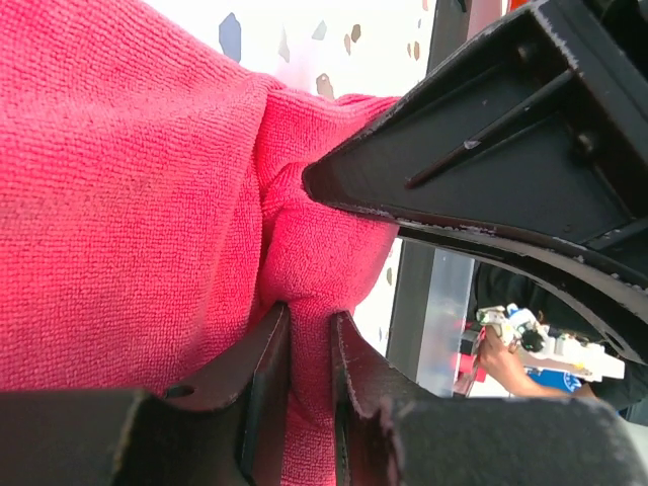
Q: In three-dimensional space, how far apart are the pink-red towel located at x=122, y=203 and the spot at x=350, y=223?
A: 7.1 centimeters.
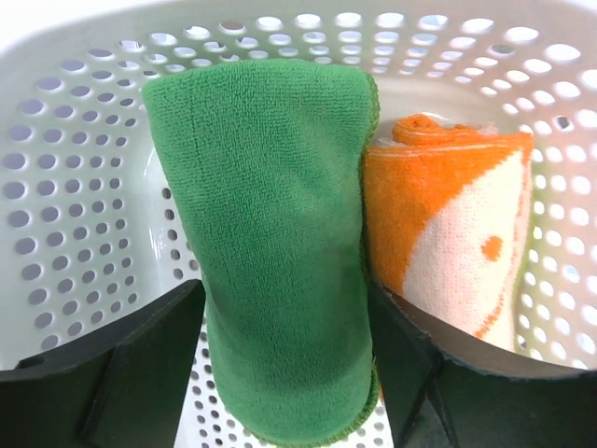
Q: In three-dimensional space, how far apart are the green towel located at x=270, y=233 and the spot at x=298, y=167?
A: 2.4 centimeters.
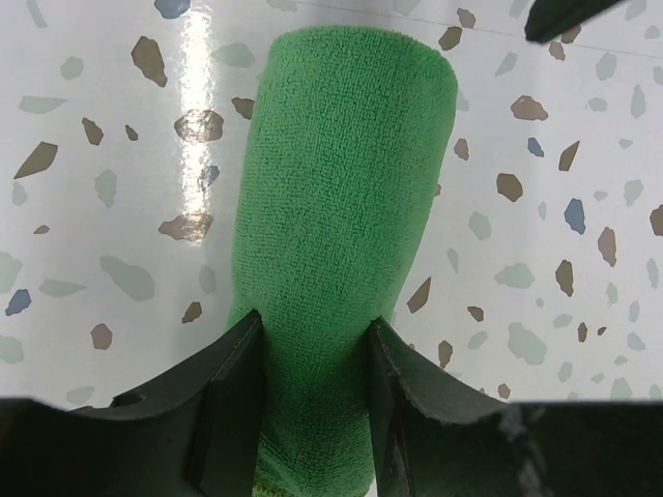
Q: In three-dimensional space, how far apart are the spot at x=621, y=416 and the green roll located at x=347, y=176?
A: 9.1 centimeters.
